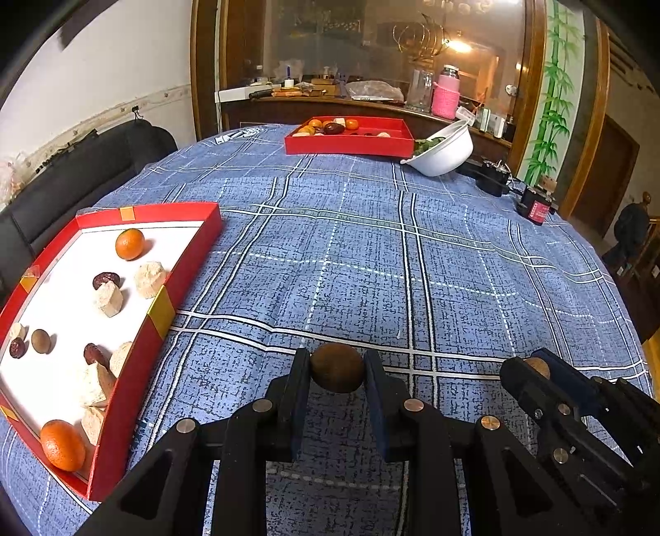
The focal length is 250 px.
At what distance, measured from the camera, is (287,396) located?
0.084 metres

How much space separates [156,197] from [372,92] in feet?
2.851

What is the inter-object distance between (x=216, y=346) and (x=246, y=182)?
232mm

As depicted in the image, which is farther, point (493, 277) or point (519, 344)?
point (493, 277)

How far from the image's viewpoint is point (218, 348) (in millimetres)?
147

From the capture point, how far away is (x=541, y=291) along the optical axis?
20.5cm

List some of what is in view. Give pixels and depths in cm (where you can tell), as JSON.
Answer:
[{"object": "small brown fruit", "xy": [40, 340]}, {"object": "black sofa", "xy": [83, 173]}, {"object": "red-labelled box", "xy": [536, 208], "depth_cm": 30.8}, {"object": "white floor", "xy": [159, 245], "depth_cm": 20.9}, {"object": "tilted white bowl", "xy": [448, 153], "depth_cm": 31.1}, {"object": "round brown fruit", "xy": [337, 368], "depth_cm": 10.6}]

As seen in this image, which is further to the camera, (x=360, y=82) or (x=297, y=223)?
(x=360, y=82)

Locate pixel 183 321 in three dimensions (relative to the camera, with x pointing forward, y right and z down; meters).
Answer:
(0.159, -0.106, 0.021)

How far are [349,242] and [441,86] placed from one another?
0.702m

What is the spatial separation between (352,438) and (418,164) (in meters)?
0.390

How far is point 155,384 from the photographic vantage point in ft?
0.406

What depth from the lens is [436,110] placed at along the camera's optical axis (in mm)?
578

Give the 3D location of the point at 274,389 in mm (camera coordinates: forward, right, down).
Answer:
(90, -22, 37)

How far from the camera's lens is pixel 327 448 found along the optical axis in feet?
0.368

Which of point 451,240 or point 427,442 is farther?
point 451,240

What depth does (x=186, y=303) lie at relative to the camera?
17.0cm

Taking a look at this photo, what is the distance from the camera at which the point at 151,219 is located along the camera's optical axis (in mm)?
228
